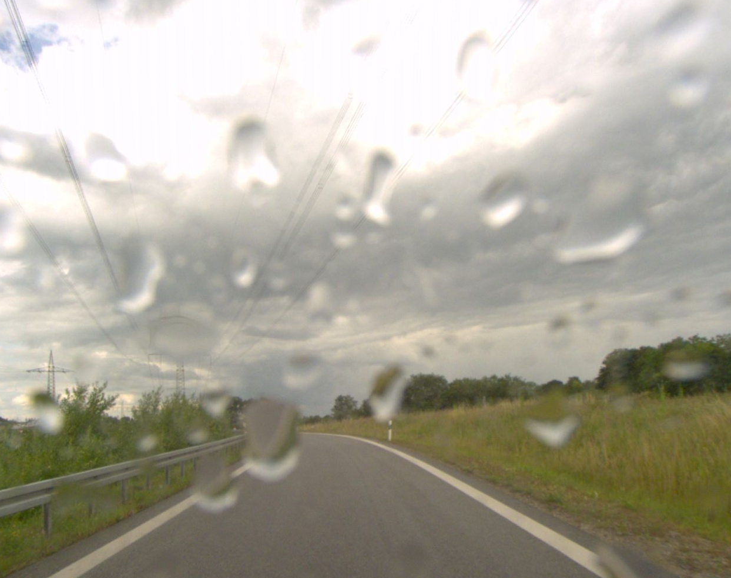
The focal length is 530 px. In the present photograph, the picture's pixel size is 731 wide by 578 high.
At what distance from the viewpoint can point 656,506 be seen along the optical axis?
9687mm

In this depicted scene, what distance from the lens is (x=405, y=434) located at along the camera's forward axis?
3141 cm

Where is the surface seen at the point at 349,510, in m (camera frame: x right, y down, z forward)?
(-0.28, 3.67, 8.44)

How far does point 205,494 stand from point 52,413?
915 cm

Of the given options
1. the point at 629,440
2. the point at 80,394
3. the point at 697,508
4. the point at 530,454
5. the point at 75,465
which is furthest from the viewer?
the point at 530,454

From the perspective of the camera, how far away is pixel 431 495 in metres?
9.73

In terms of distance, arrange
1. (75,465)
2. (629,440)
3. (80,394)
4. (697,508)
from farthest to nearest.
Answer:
(80,394), (629,440), (75,465), (697,508)

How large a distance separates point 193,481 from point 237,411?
856 inches

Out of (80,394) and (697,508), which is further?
(80,394)

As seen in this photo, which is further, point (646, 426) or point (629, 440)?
point (646, 426)

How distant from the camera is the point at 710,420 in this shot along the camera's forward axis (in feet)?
42.0

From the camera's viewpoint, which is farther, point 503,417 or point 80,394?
point 503,417

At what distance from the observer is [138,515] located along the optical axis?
843 centimetres

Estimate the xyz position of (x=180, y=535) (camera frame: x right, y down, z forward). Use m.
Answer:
(-2.61, 3.38, 6.76)

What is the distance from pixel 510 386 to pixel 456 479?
7232cm

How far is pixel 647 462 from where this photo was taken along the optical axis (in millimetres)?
11865

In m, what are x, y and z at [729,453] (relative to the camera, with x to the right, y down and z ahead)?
(7.34, 3.34, 11.02)

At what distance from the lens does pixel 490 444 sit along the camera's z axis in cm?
2173

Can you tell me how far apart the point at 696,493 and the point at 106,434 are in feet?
53.3

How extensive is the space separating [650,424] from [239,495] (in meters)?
12.8

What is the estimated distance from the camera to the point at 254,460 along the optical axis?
19.1 metres

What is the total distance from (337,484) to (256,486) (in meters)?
1.90

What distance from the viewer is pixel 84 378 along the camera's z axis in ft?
56.3
